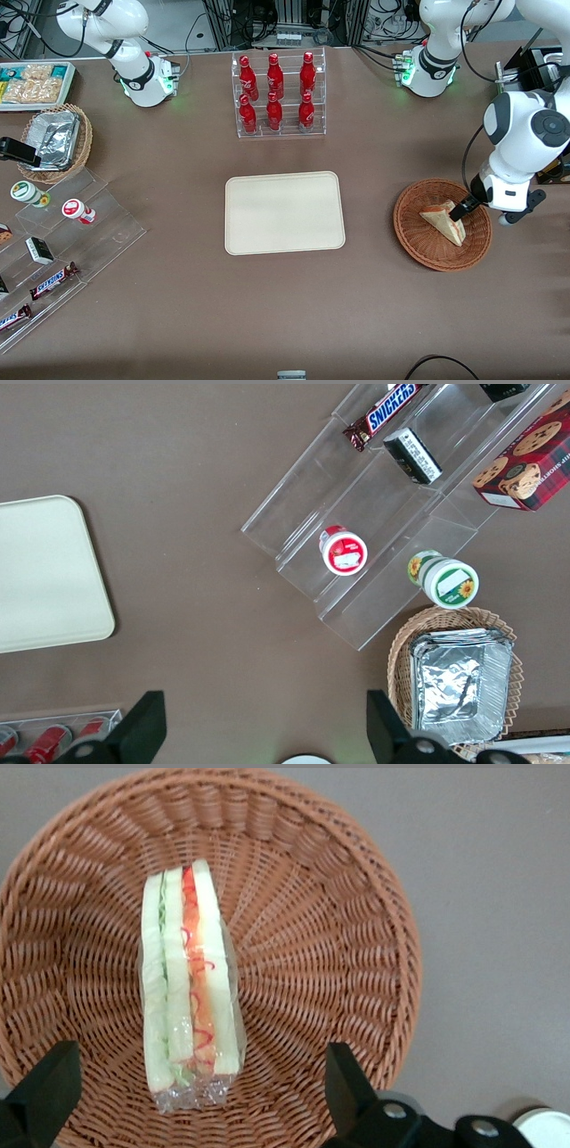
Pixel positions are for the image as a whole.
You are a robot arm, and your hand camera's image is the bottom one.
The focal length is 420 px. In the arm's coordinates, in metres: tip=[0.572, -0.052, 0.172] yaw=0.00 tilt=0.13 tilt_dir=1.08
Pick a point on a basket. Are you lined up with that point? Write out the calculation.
Basket: pixel (321, 921)
Where the gripper would land: (206, 1011)
Error right in the image ≈ 0.086 m
Error up in the image ≈ 0.039 m
Image right, in the arm's axes = (cos(yaw), sin(yaw)) = (cos(0.00), sin(0.00)) = (1.000, 0.000)
Image up, in the arm's axes = (-sin(yaw), cos(yaw)) = (0.000, 1.000)
Move = error right × image right + error up × image up = 0.086 × (1.000, 0.000) + 0.039 × (0.000, 1.000) = (0.086, 0.039) m
Goal = tip + move = (0.572, -0.052) + (0.086, 0.039) = (0.658, -0.013) m
Length of the move = √(0.086² + 0.039²) = 0.094 m
Lined up (within 0.02 m)? 0.094 ≥ 0.02, so no
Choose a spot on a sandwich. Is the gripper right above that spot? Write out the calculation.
Sandwich: pixel (189, 979)
Where the gripper would land: (206, 1011)
Error right in the image ≈ -0.009 m
Error up in the image ≈ 0.016 m
Image right, in the arm's axes = (cos(yaw), sin(yaw)) = (cos(0.00), sin(0.00)) = (1.000, 0.000)
Image up, in the arm's axes = (-sin(yaw), cos(yaw)) = (0.000, 1.000)
Move = error right × image right + error up × image up = -0.009 × (1.000, 0.000) + 0.016 × (0.000, 1.000) = (-0.009, 0.016) m
Goal = tip + move = (0.572, -0.052) + (-0.009, 0.016) = (0.563, -0.036) m
Length of the move = √((-0.009)² + 0.016²) = 0.018 m
Lined up (within 0.02 m)? 0.018 < 0.02, so yes
